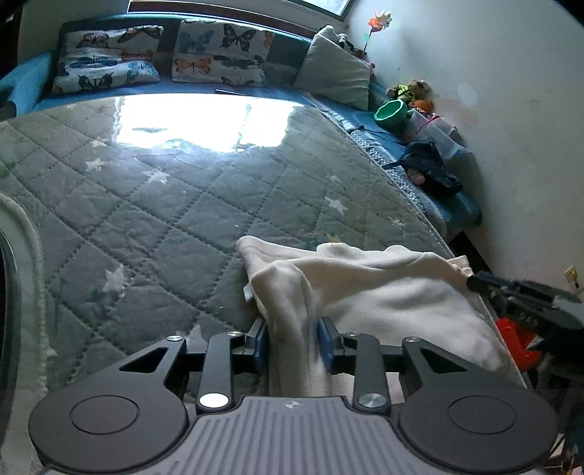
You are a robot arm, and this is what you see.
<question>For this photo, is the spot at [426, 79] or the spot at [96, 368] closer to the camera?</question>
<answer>the spot at [96, 368]</answer>
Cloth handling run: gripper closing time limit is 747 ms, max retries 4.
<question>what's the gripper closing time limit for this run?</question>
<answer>The gripper closing time limit is 747 ms.</answer>
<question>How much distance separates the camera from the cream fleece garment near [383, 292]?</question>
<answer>about 8.2 in</answer>
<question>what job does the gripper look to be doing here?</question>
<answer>It looks like it's handling or folding a cream cloth item on the table.</answer>
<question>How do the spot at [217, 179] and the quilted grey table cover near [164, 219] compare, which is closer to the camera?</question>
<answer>the quilted grey table cover near [164, 219]</answer>
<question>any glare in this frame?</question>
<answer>Yes, there's a bright reflection on the far part of the table surface.</answer>
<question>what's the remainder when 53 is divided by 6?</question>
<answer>The remainder is 5.</answer>
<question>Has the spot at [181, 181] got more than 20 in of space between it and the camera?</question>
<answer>nope</answer>
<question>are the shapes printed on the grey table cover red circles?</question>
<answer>No, the printed shapes are pale stars.</answer>
